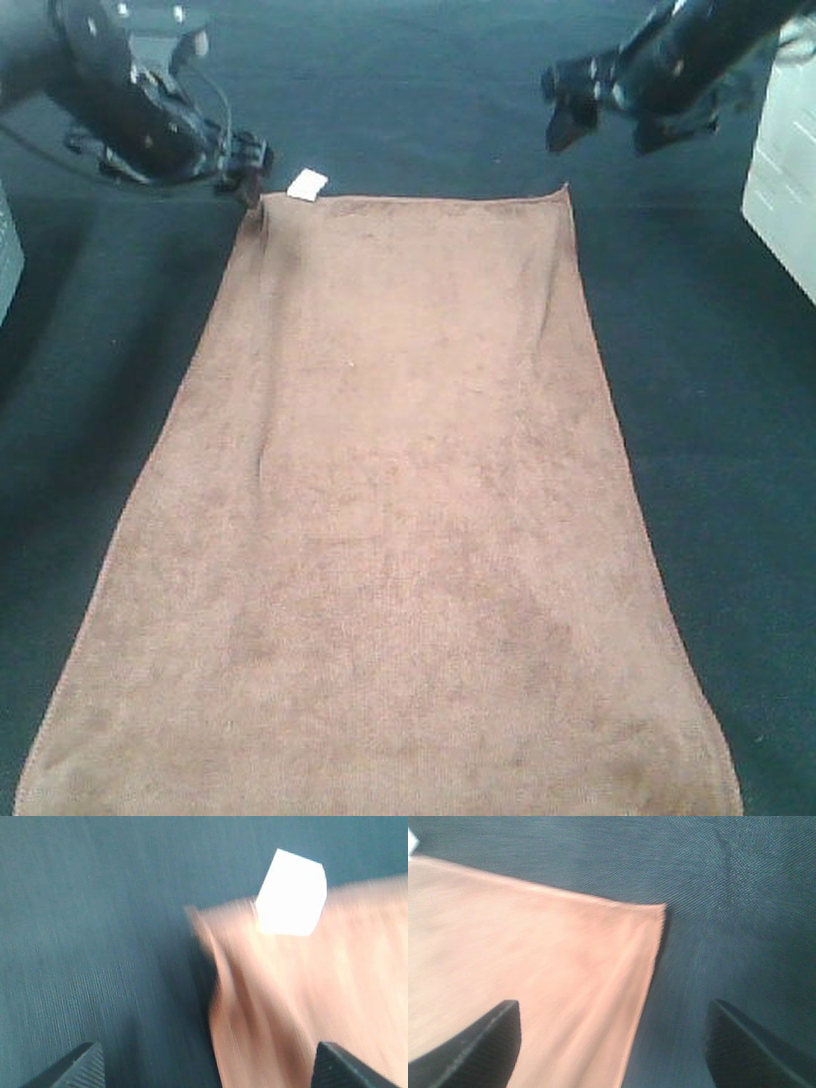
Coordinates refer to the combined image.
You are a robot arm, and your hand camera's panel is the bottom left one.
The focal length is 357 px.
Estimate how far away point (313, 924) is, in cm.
21.4
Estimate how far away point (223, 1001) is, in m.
0.199
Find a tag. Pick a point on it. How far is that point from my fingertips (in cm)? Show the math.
Where the fingertips would meet: at (209, 1068), depth ≈ 12.1 cm
Tag: at (290, 893), depth ≈ 22.0 cm
Ahead = object depth - fingertip depth = 22.0 - 12.1 = 9.9 cm
Right of the fingertips ≈ 4.9 cm
Down from the fingertips ≈ -8.1 cm
Total distance = √(ahead² + right² + down²) = √(9.9² + 4.9² + (-8.1)²) = 13.7 cm
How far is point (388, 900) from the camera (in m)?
0.221
